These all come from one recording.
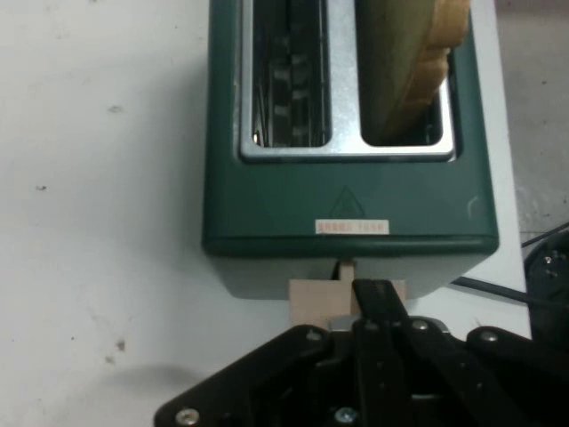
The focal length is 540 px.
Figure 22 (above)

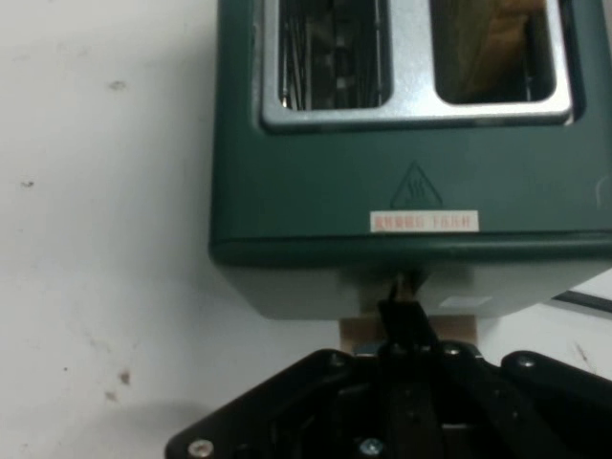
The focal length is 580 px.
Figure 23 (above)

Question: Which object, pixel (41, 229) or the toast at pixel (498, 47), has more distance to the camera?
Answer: Between pixel (41, 229) and the toast at pixel (498, 47), the object deeper in the scene is pixel (41, 229).

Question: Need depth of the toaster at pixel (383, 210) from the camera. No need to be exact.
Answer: Relative to the camera, the toaster at pixel (383, 210) sits at a depth of 17 cm.

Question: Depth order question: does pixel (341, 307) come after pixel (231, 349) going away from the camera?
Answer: no

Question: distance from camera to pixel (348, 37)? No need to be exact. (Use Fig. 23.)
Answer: Seen from the camera, pixel (348, 37) lies at a depth of 28 cm.

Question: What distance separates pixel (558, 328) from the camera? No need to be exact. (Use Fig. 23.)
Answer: The z-distance from the camera to pixel (558, 328) is 31 cm.

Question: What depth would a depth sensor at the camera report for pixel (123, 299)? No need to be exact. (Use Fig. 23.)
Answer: Pixel (123, 299) lies at roughly 33 cm from the camera.

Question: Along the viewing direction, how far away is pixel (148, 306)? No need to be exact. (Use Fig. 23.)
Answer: From the look of it, pixel (148, 306) is 33 cm from the camera.

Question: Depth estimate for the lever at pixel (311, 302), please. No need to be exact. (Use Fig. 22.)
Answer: The distance between the lens and the lever at pixel (311, 302) is 23 cm.

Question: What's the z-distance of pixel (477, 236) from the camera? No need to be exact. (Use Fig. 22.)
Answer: The depth of pixel (477, 236) is 22 cm.

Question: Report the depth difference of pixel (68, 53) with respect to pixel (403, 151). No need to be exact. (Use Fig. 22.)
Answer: Along the optical axis, pixel (68, 53) is offset behind pixel (403, 151) by 20 cm.

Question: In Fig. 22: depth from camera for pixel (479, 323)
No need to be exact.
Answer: Looking through the camera, pixel (479, 323) is about 37 cm away.

